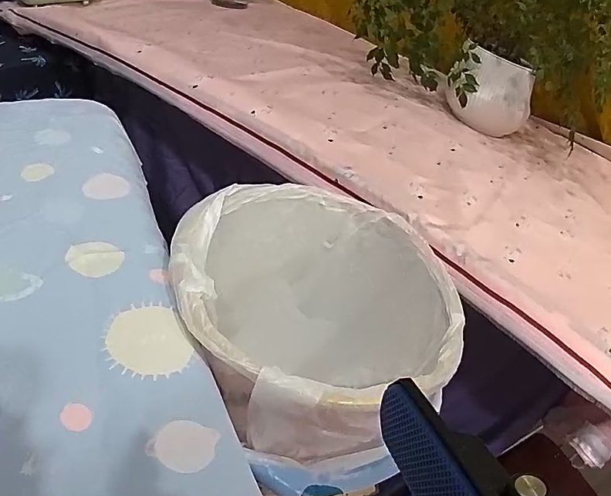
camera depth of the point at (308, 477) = 12.9 in
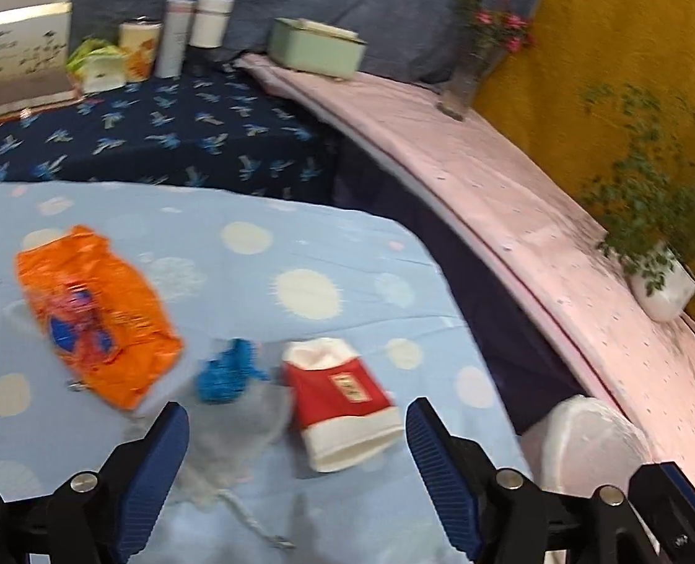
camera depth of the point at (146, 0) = 21.9 in
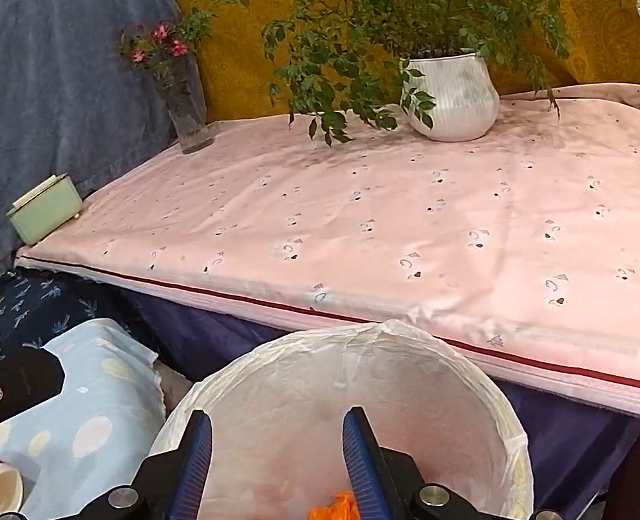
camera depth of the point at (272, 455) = 13.4 in
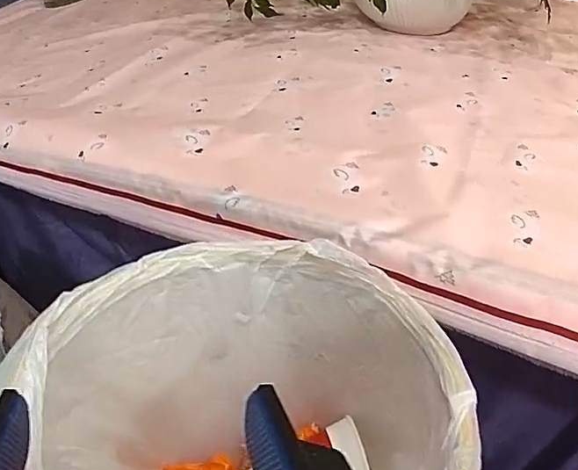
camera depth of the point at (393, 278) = 12.4 in
